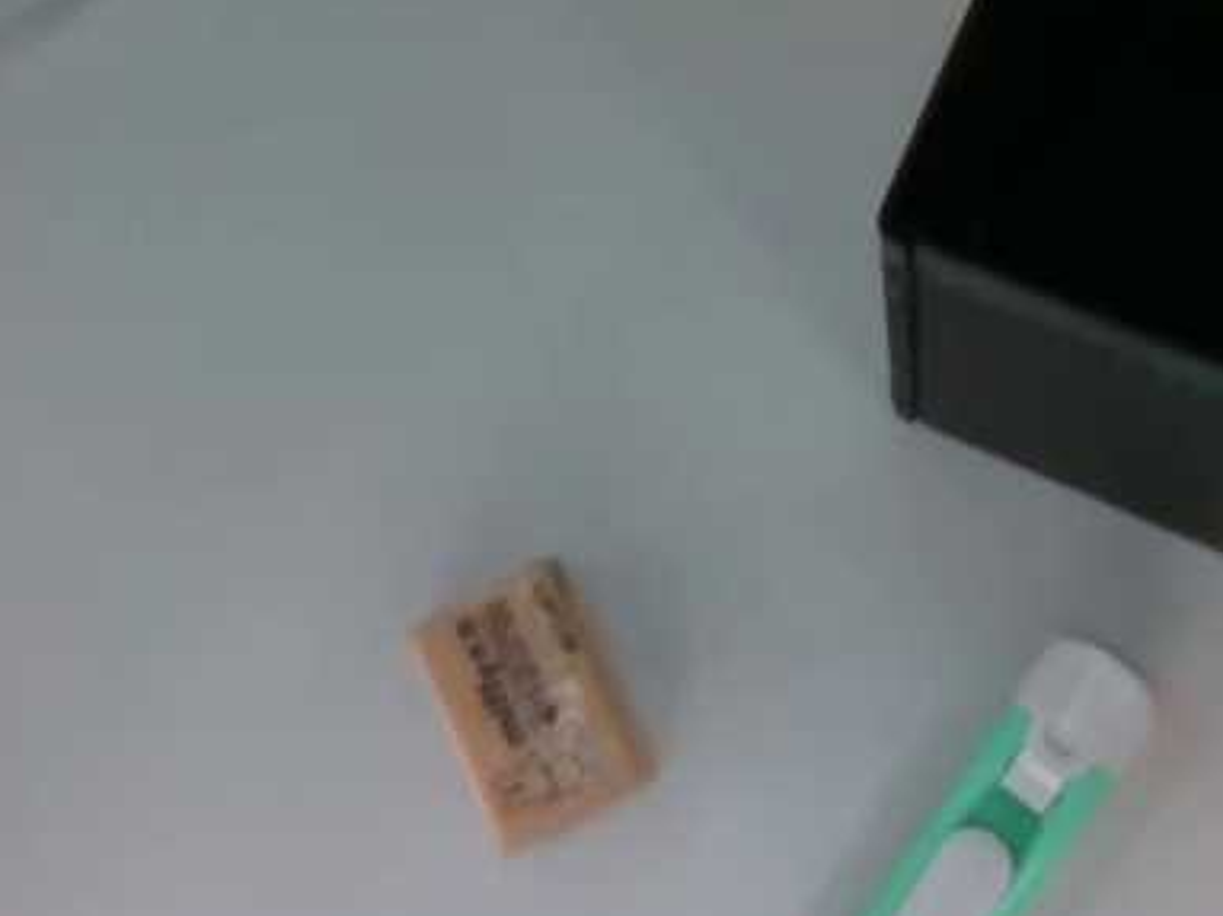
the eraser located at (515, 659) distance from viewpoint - 251 mm.
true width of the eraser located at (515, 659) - 22 mm.
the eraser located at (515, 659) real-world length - 31 mm.
